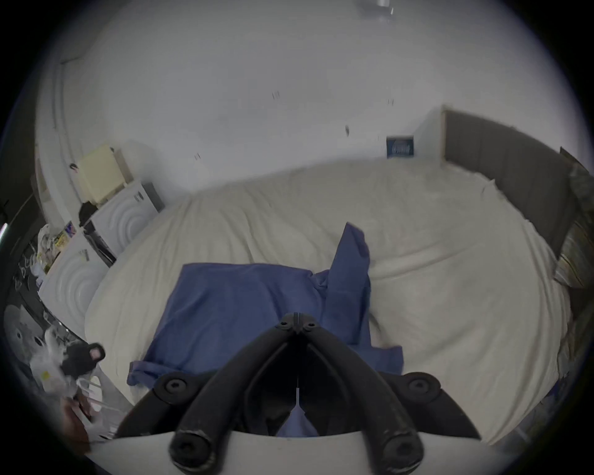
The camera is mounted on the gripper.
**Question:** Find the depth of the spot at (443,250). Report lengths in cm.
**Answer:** 30.1 cm.

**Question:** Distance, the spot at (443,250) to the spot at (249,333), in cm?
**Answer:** About 43.8 cm apart.

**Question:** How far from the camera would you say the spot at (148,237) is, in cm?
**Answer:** Estimated at 73.3 cm.

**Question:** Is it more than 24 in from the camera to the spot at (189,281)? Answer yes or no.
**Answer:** no

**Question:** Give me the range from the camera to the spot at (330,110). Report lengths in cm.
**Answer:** The spot at (330,110) sits about 75.3 cm away.

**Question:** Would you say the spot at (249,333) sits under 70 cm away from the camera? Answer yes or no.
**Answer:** yes

